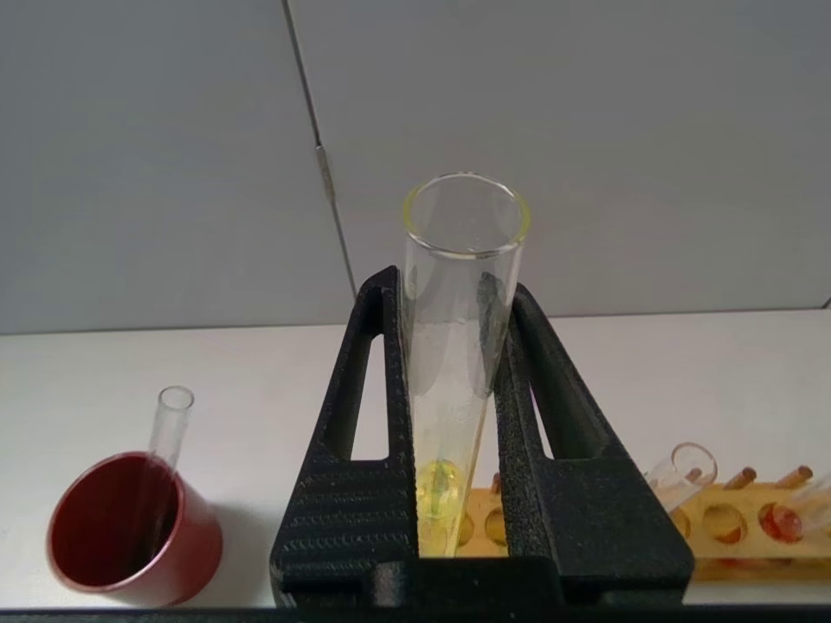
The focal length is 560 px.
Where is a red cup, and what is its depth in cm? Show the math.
Position in the image: (97, 526)
Edge pixels: (66, 493), (204, 584)
Size in the image = sqrt((204 - 66)**2 + (584 - 493)**2) = 165 px
Real size ~ 11.0 cm
Depth = focal length * real size / size in the image = 560 * 11.0 / 165 = 37.3 cm
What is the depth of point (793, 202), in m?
0.395
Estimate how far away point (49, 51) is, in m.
0.307
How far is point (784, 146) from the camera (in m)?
0.355
